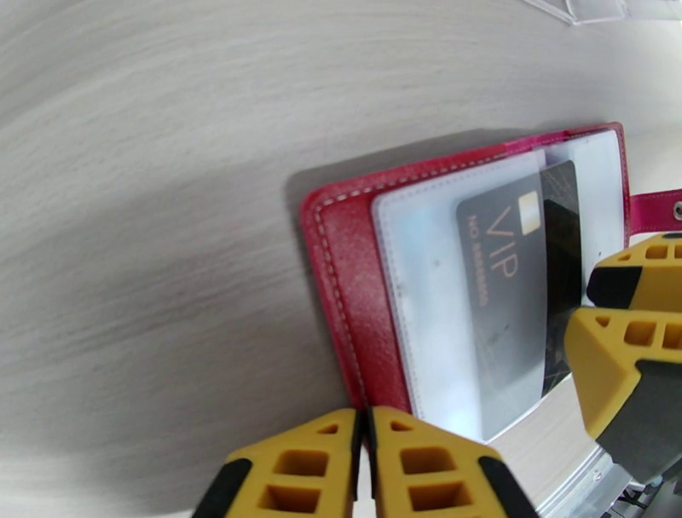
[request] For pointing straight at the red card holder at (337, 221), is the needed shift up or down in the camera frame?
[reply] Up.
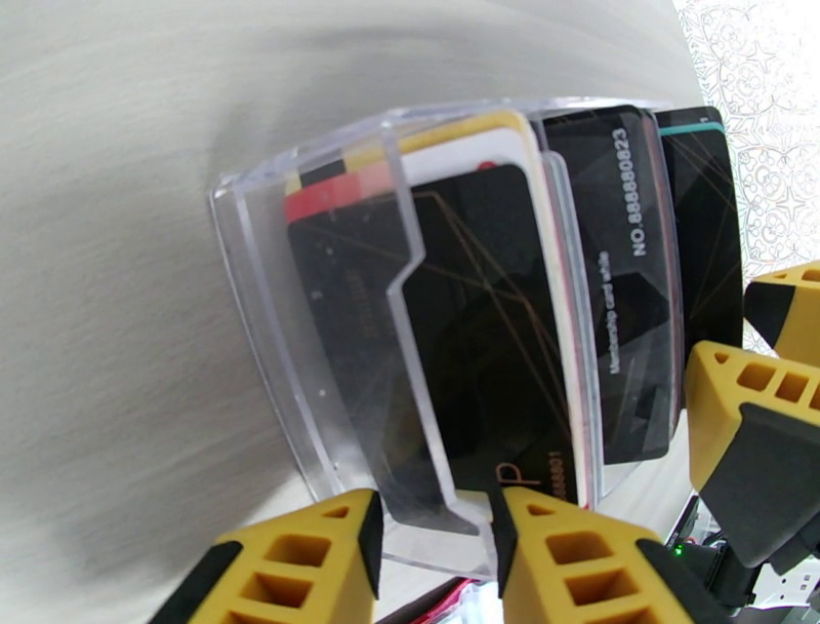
[request] For pointing straight at the black credit card at (608, 146), is the needed shift up or down in the camera frame?
[reply] Up.
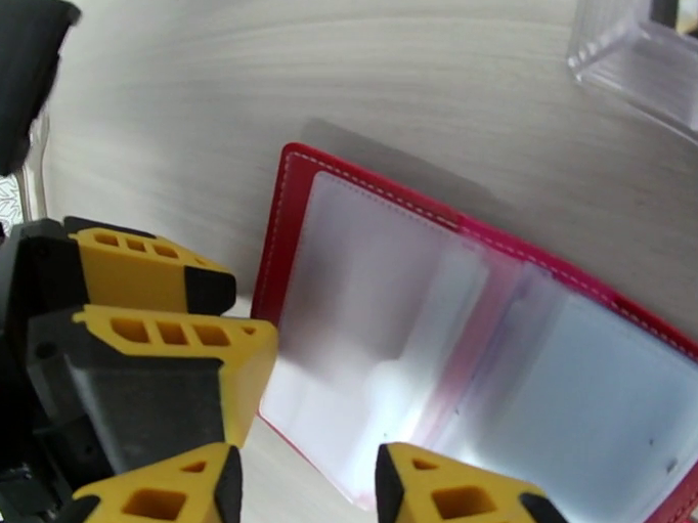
[request] For pointing straight at the red card holder at (433, 332), is the needed shift up or down in the camera frame?
[reply] Up.
